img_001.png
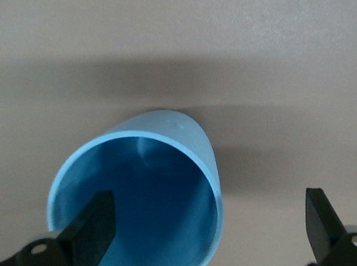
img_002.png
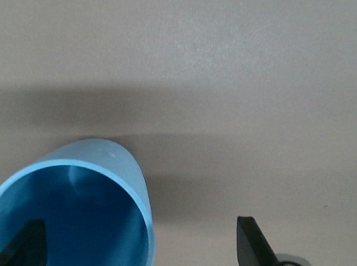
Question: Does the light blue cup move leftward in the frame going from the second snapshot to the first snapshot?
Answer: no

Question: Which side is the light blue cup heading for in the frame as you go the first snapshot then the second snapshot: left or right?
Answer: left

